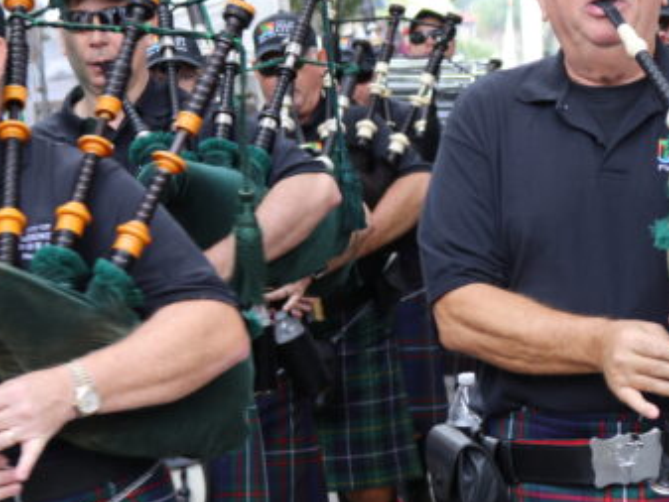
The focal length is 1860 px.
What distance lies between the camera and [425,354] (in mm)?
6890

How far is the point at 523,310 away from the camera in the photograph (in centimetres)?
289

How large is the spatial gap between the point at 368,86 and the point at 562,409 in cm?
406

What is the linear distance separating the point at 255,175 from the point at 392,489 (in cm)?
196

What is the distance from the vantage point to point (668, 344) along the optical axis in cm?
273

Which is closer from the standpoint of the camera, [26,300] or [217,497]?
[26,300]

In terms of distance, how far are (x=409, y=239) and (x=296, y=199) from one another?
1808 millimetres

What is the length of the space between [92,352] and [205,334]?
181 mm

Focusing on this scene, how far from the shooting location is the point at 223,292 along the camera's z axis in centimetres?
291

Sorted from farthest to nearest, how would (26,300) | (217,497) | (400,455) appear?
1. (400,455)
2. (217,497)
3. (26,300)

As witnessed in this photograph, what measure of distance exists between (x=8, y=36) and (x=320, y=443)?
2790mm

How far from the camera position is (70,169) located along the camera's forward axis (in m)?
2.94

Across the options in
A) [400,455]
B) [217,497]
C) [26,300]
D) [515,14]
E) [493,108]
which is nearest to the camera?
[26,300]

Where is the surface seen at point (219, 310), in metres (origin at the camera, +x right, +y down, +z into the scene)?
(-0.17, 0.09, 2.85)

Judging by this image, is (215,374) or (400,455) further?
(400,455)

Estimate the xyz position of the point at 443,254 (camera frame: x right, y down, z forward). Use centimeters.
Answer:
(18, 1, 303)

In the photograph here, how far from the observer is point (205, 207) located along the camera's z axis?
12.0 feet

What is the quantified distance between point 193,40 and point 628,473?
2.86 m

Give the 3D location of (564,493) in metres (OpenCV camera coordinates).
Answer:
(0.37, 0.38, 2.96)

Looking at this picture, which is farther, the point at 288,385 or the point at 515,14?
the point at 515,14

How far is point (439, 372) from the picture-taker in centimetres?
697

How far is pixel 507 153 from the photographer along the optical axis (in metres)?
3.03

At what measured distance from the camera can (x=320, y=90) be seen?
6.02 meters
